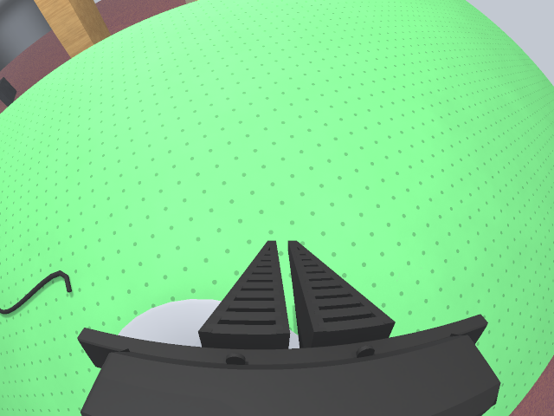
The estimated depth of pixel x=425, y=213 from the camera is 17.4 cm.
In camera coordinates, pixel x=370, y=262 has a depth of 16.1 cm.
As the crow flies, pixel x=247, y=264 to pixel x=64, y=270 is 15.6 cm.
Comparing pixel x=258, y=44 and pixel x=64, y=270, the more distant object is pixel x=258, y=44.
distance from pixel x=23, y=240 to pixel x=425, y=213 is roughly 36.4 cm
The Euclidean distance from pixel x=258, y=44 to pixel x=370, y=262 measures 24.3 cm.
